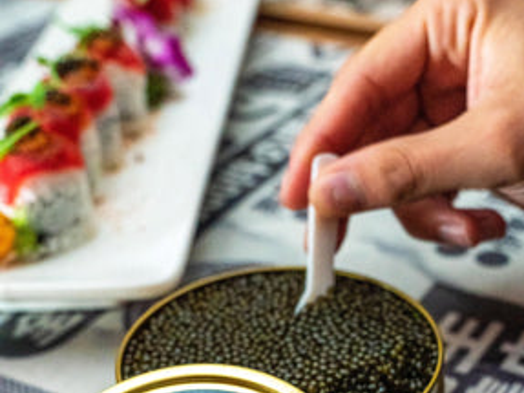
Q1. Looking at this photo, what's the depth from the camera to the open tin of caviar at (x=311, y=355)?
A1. 473 mm.

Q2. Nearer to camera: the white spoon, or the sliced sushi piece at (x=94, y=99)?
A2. The white spoon.

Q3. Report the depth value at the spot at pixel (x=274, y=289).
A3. 510 mm.

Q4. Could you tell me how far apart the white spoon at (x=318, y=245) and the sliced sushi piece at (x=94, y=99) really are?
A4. 177 mm.

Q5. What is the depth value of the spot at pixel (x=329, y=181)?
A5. 485 mm.

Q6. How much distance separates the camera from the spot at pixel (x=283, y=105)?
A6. 703 mm.

